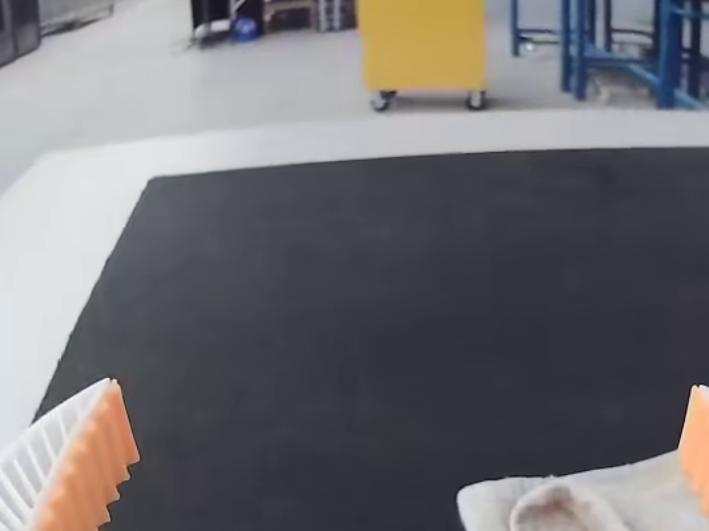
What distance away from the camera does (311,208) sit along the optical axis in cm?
74.3

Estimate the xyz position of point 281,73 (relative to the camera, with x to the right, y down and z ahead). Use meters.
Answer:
(-0.454, -1.154, 4.283)

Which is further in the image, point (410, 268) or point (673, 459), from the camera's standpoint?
point (410, 268)

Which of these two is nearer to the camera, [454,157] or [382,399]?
[382,399]

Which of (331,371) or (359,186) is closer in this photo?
(331,371)

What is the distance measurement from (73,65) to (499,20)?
340.4 cm

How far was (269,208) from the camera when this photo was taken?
753 mm

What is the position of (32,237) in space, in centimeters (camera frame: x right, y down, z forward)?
(-36.1, -3.3, 73.8)

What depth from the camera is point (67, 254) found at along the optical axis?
0.68 meters

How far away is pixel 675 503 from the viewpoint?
33.9 cm

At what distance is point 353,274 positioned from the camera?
606 mm

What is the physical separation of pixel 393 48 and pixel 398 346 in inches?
122.27

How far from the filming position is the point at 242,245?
672 mm

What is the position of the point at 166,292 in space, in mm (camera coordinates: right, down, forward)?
(-158, 22, 597)

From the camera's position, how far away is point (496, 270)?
598 mm

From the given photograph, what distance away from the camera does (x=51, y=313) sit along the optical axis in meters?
0.58

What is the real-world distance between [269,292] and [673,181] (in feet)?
1.60

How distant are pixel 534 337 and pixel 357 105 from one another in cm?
314.0

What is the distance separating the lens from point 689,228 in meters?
0.66

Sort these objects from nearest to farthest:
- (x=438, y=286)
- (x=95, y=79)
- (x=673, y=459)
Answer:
(x=673, y=459) < (x=438, y=286) < (x=95, y=79)

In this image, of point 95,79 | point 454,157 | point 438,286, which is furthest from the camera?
point 95,79

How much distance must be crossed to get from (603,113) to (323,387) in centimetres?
75.9

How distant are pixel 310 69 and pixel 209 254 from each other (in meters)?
3.83
